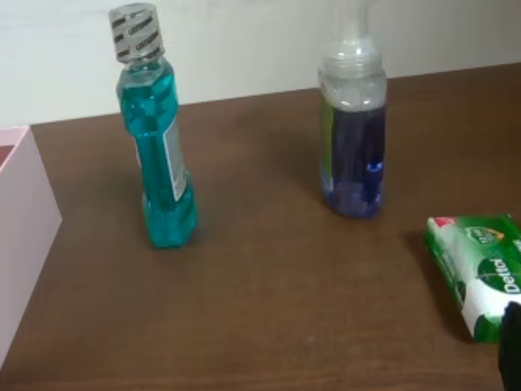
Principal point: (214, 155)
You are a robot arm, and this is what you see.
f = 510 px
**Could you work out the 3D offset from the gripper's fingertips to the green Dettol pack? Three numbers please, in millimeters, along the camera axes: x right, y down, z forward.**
160, 29, 193

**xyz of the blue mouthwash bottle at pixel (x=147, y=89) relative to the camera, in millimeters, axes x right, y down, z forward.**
-43, -43, 327

